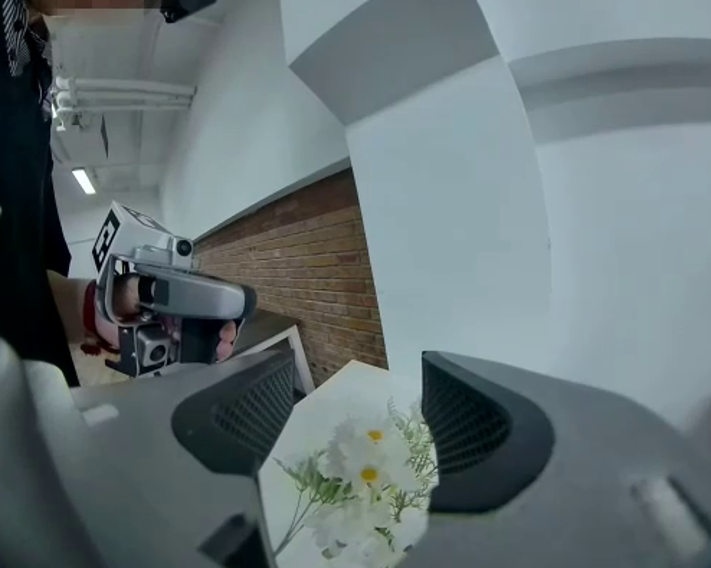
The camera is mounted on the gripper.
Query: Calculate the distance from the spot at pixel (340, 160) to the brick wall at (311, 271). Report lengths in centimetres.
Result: 59.5 cm
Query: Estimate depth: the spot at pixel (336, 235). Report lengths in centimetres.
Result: 89.3 cm
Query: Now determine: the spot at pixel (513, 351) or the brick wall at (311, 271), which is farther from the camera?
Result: The brick wall at (311, 271)
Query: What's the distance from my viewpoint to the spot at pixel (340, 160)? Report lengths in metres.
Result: 0.600 m
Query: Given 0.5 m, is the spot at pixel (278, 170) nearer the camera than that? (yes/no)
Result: No
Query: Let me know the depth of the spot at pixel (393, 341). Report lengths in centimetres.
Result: 61.9 cm
